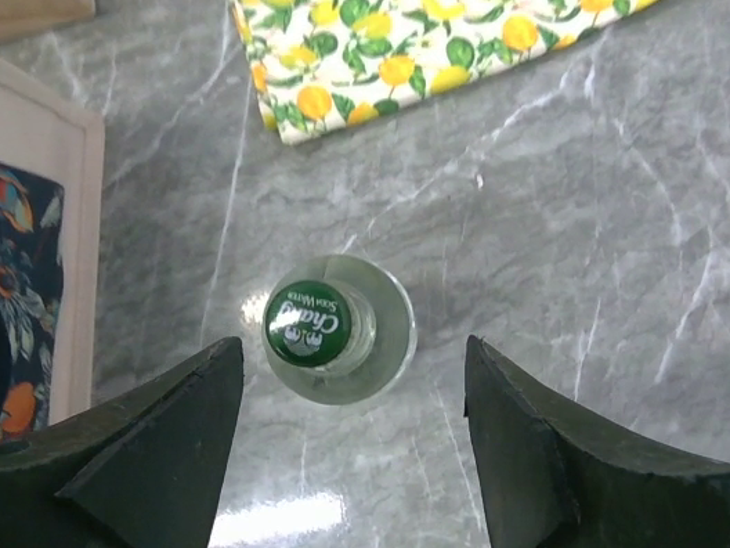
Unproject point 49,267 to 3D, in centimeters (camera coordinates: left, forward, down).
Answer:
(18.2, 31.3, -0.4)

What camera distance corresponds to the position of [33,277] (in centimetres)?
29.8

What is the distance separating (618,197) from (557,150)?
0.05m

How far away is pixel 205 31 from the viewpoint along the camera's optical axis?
0.37m

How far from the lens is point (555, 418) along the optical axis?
0.09 metres

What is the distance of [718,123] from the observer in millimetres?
325

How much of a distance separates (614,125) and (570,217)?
0.06 meters

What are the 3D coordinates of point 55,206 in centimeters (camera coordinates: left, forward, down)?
(18.3, 32.3, -4.0)

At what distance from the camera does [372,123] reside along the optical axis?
1.140ft

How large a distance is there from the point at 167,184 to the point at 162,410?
29.2 cm

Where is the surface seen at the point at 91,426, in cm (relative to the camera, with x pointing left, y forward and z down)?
(4.3, 8.6, 2.4)

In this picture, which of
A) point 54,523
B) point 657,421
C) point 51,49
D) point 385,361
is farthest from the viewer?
point 51,49

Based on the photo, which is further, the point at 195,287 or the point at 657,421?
the point at 195,287

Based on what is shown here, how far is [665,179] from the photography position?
324mm

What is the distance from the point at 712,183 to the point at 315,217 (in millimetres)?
240

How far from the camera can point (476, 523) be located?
31.1cm

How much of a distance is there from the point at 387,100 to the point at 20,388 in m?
0.26

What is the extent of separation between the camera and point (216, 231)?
350 millimetres

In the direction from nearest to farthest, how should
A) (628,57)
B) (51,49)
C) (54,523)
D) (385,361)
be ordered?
(54,523) < (385,361) < (628,57) < (51,49)

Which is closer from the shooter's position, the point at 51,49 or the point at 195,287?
the point at 195,287

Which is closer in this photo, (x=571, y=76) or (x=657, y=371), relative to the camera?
(x=657, y=371)

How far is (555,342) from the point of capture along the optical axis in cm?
31.9

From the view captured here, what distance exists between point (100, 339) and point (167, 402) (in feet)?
0.94
